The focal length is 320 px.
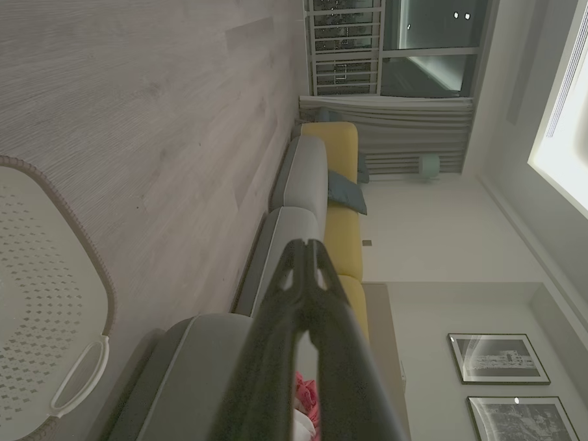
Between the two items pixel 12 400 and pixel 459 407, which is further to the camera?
pixel 459 407

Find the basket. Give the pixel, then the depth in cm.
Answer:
(82, 252), 46.2 cm

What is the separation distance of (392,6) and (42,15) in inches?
173.12

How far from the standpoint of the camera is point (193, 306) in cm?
112.1

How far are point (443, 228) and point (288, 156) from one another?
2.05 metres

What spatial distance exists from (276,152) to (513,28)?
3336 millimetres

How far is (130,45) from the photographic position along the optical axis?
2.554 feet

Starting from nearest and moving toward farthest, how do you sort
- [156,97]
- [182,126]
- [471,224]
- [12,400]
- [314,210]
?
[12,400]
[156,97]
[182,126]
[314,210]
[471,224]

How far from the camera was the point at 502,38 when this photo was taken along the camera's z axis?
349.4cm

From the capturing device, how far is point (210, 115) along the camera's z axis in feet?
4.20

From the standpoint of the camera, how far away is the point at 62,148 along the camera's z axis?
593 millimetres

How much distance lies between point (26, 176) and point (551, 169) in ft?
14.31

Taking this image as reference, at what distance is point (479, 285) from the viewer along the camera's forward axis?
294.9 cm

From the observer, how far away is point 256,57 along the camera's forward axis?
78.75 inches

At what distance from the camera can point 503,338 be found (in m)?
2.87

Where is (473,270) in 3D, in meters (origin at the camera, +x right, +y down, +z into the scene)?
(1.774, 0.496, 3.024)

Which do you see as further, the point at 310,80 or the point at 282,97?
the point at 310,80

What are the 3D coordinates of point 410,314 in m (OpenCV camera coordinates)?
(1.161, 0.933, 3.112)
